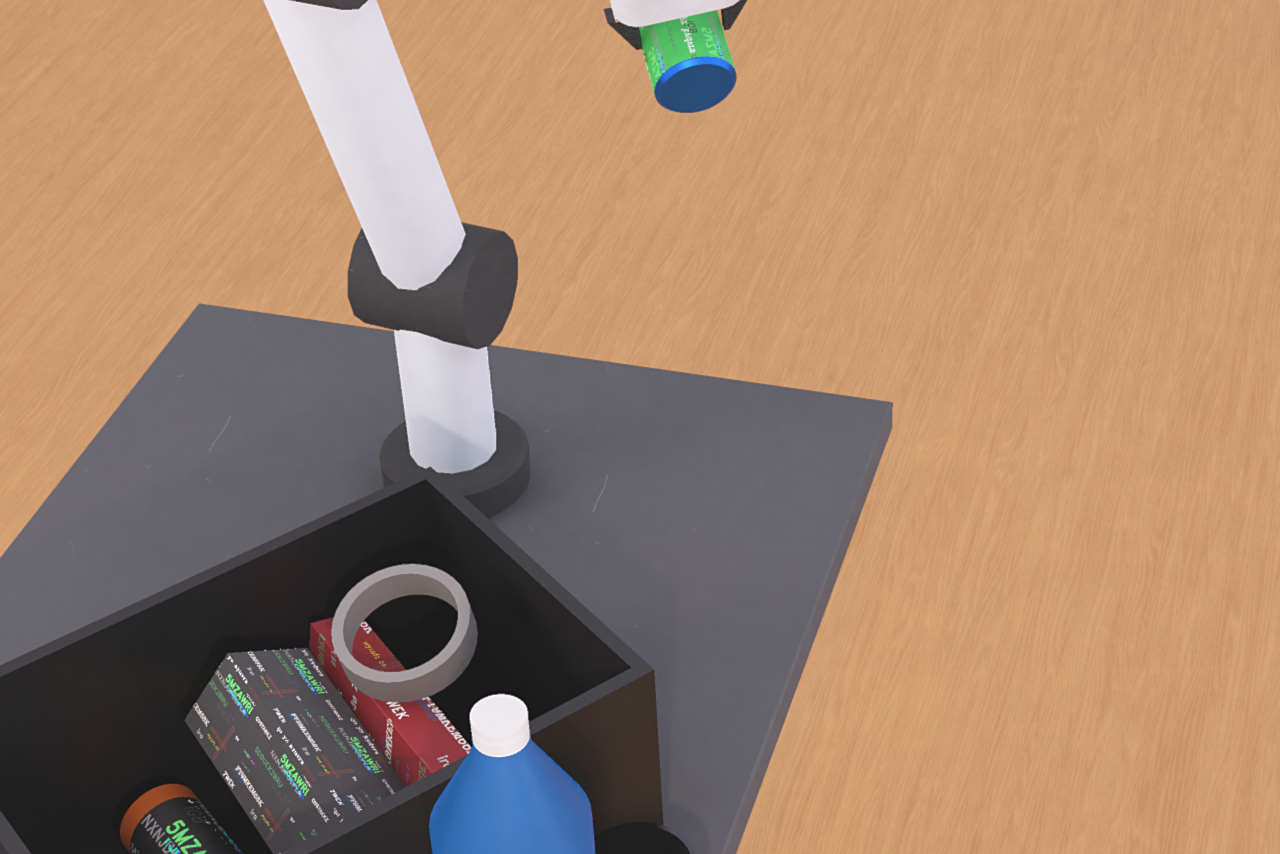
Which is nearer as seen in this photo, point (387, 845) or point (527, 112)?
point (387, 845)

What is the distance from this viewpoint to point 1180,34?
13.955 ft

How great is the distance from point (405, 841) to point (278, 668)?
0.612 feet

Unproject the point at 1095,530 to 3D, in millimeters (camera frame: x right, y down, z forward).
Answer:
(599, 136, 3199)

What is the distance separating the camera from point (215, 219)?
12.850ft

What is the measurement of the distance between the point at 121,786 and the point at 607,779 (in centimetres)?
34.2

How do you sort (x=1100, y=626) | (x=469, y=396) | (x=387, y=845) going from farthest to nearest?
(x=1100, y=626) > (x=469, y=396) > (x=387, y=845)

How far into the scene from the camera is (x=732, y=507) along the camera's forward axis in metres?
1.882

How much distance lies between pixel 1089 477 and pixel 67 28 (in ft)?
7.178

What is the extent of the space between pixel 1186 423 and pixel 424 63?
160.0 centimetres

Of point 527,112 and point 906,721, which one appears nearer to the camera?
point 906,721

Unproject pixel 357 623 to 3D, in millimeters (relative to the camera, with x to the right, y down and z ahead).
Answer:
(-185, 129, 1596)

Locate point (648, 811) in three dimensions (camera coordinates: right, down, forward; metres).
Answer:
(0.005, 0.246, 1.558)

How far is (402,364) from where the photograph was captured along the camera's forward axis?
1.835m

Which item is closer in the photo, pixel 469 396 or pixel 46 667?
pixel 46 667

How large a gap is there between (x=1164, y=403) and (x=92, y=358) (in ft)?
5.138

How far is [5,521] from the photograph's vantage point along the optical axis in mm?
3322

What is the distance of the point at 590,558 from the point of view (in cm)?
184.2

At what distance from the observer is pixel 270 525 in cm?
189.1

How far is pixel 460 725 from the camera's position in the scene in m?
1.700

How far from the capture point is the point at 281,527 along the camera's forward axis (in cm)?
188.9

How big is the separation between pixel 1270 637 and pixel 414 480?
167.2 centimetres

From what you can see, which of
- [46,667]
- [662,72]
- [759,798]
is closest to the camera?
[46,667]
